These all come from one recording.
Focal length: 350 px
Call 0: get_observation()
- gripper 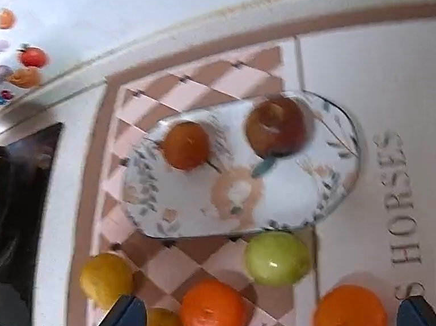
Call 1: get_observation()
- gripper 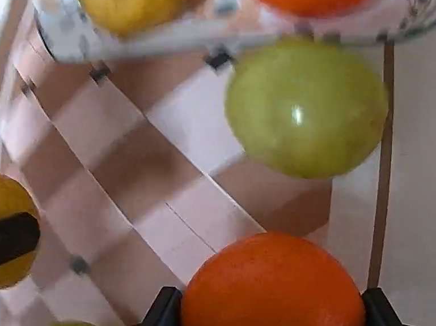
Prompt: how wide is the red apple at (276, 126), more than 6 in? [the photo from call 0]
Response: no

